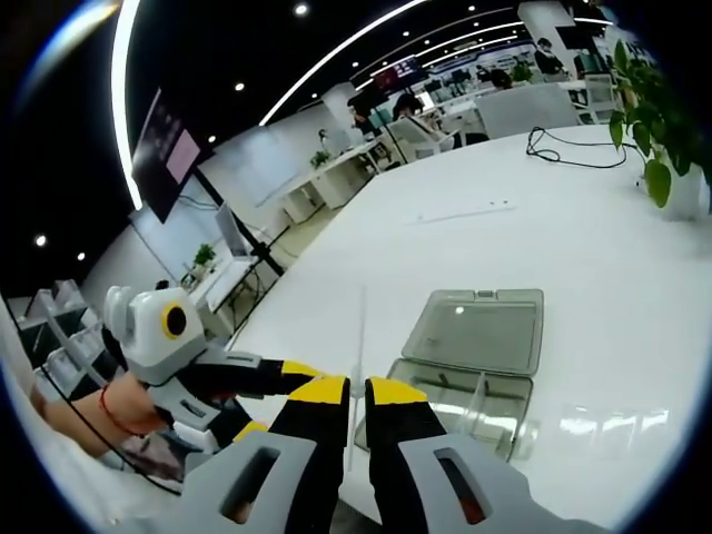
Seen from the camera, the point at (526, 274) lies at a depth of two hundred eighty-one millimetres.
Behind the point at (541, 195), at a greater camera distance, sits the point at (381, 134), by three thousand three hundred thirty-six millimetres.
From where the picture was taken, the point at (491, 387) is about one hundred ninety-five millimetres away.
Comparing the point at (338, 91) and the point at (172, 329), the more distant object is the point at (338, 91).
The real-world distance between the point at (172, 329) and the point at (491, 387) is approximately two hundred ninety-six millimetres.
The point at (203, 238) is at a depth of four thousand sixty-nine millimetres.
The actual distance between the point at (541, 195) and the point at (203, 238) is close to five thousand one hundred fifty-two millimetres.
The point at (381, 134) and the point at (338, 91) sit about two thousand five hundred eighty-five millimetres from each other.
